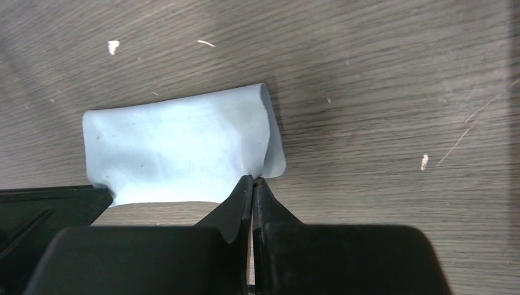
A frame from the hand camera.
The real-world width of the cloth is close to seven centimetres.
